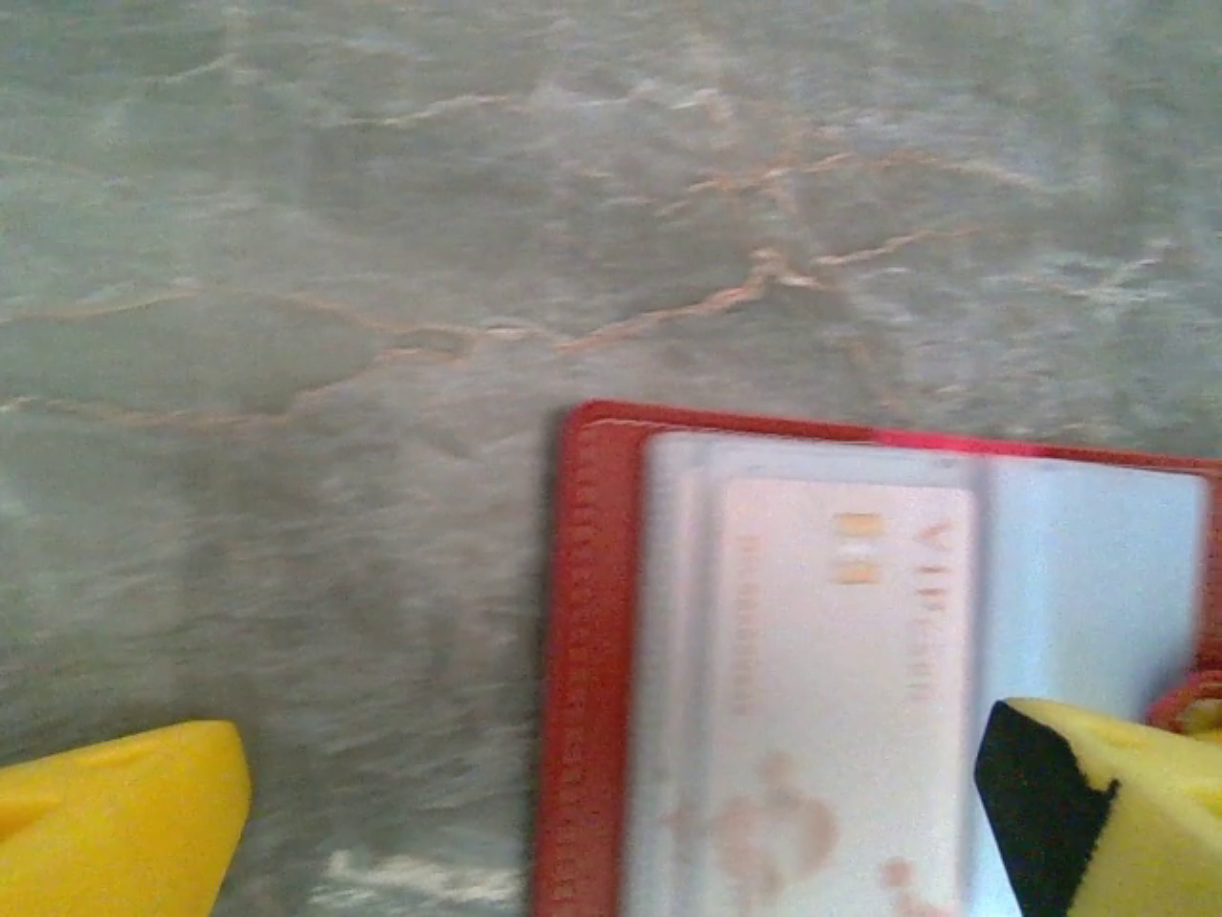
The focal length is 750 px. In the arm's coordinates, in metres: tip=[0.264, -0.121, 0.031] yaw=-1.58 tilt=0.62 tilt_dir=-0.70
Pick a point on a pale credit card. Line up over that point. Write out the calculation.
Pale credit card: at (833, 753)
Going straight down, the gripper lands at: (556, 695)
Gap right in the image ≈ 0.044 m
Gap up in the image ≈ -0.013 m
Image right, in the arm's axes = (cos(yaw), sin(yaw)) = (cos(-1.58), sin(-1.58)) = (-0.009, -1.000)
Image up, in the arm's axes = (-sin(yaw), cos(yaw)) = (1.000, -0.009)
Move = gap right · image right + gap up · image up = 0.044 · (-0.009, -1.000) + (-0.013) · (1.000, -0.009) = (-0.013, -0.044) m
Target = tip + move = (0.264, -0.121) + (-0.013, -0.044) = (0.251, -0.165) m
Length of the move = √((-0.013)² + (-0.044)²) = 0.046 m
Already lined up (within 0.02 m)? 0.046 ≥ 0.02, so no
